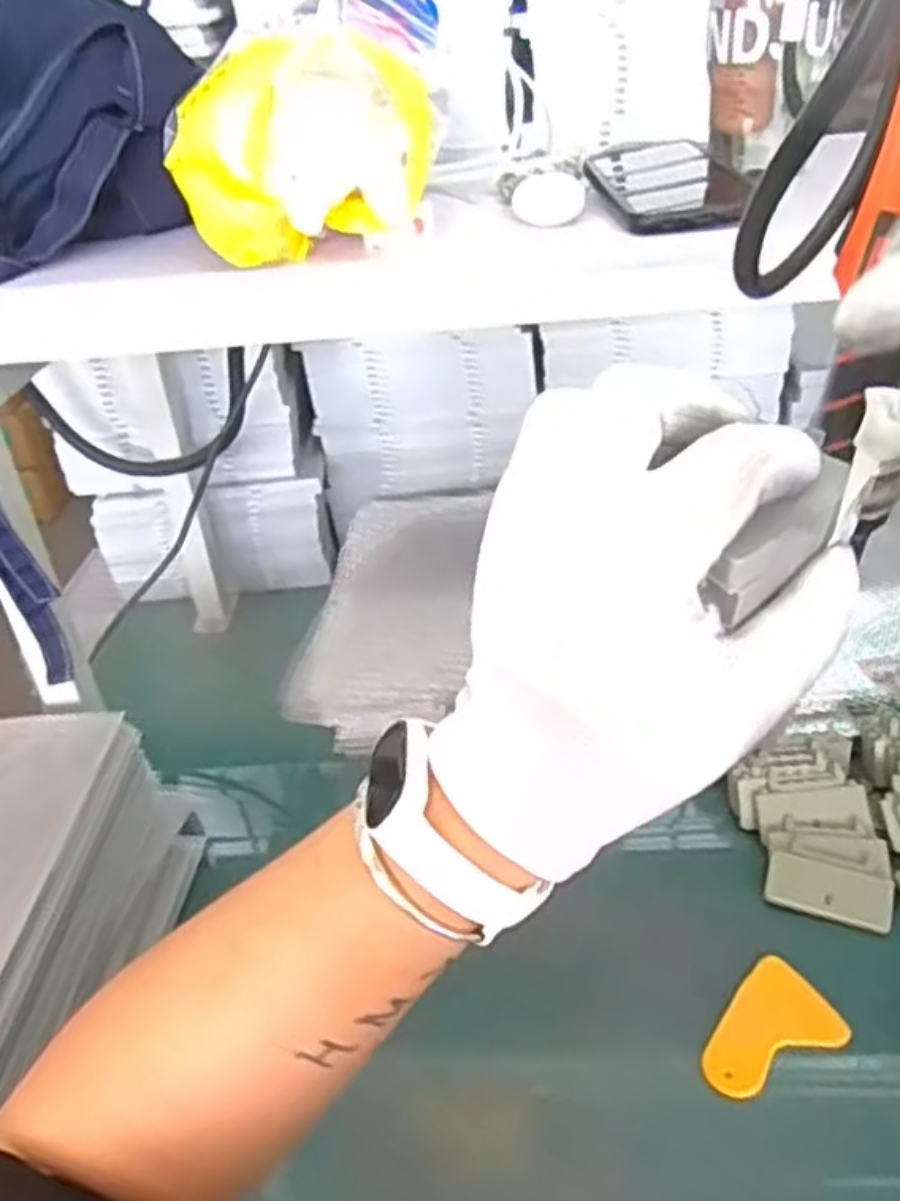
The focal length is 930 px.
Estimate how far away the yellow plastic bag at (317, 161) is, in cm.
53.1
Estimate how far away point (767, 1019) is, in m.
0.611
